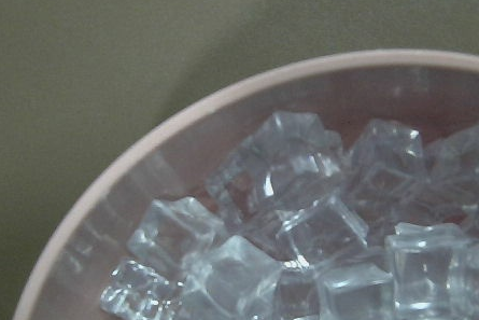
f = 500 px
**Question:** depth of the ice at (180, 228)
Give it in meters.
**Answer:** 0.161 meters

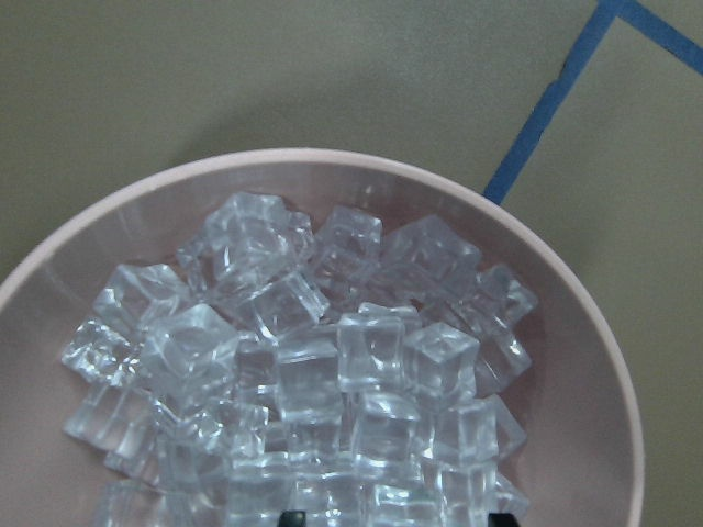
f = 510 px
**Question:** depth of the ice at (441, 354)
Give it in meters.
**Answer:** 0.174 meters

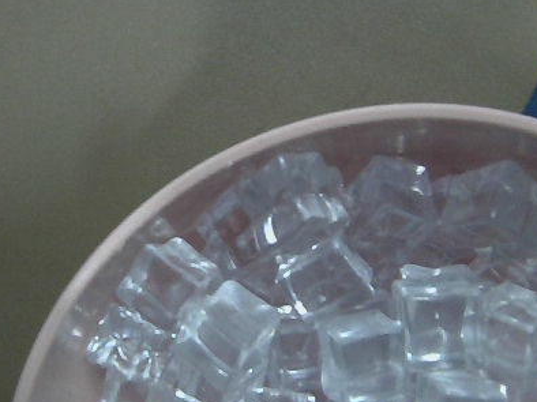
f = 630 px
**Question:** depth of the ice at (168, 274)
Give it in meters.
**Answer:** 0.191 meters

